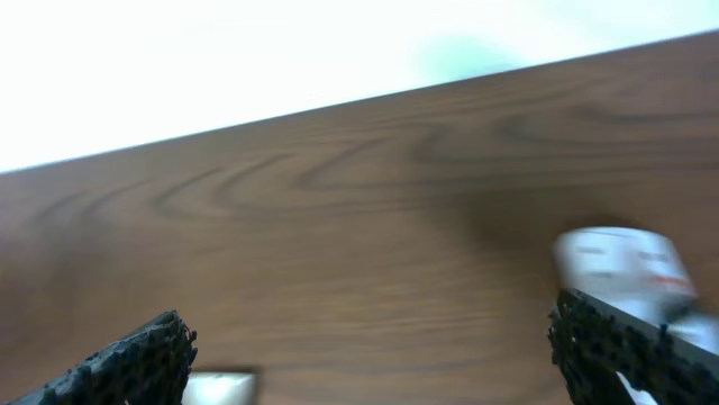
The spot at (591, 99) appears at a camera distance of 364 mm.
From the viewpoint of this photo, the spot at (194, 339) is 362 mm away.
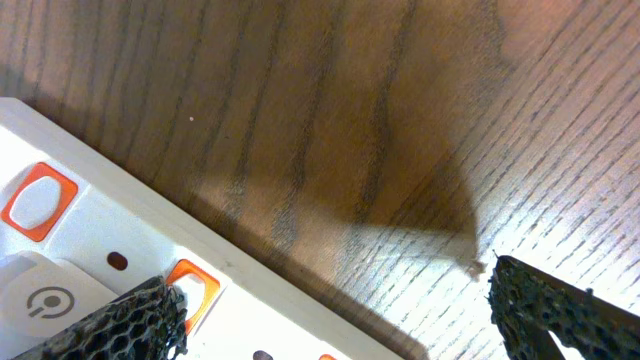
The spot at (531, 36) appears at a camera distance of 85 mm.
From the viewpoint of this photo, the spot at (630, 108) is 86 mm away.
